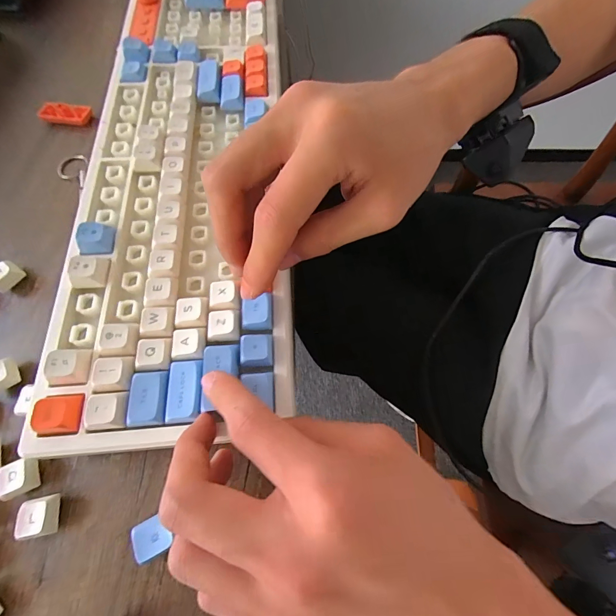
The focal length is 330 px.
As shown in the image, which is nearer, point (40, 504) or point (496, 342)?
point (40, 504)

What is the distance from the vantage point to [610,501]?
29.5cm

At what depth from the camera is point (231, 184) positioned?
0.142 metres

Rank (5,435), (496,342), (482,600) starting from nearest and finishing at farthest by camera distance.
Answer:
1. (482,600)
2. (5,435)
3. (496,342)

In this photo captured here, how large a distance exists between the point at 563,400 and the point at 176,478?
0.337m

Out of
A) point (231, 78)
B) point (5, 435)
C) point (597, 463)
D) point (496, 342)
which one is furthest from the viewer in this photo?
point (496, 342)

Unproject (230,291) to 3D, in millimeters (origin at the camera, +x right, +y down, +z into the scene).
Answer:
(-46, -11, 200)

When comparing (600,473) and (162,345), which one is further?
(600,473)

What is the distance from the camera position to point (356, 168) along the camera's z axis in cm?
13.5

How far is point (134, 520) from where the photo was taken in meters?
0.189

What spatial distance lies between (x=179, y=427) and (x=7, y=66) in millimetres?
465

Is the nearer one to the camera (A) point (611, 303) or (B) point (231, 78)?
(B) point (231, 78)

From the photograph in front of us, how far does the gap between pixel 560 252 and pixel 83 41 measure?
57.8 centimetres

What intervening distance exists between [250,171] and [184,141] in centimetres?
13.7

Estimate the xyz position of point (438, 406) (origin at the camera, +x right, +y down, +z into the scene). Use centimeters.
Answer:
(17.3, 12.8, 43.8)

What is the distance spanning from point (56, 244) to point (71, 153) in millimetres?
88

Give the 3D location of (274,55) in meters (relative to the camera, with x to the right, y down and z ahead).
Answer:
(-0.029, -0.225, 0.288)

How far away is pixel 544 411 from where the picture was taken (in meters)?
0.311

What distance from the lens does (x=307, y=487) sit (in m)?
0.119

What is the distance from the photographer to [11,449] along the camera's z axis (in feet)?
0.691

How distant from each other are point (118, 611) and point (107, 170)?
0.259 metres

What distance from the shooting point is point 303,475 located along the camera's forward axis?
0.121 m

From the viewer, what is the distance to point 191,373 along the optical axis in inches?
7.28
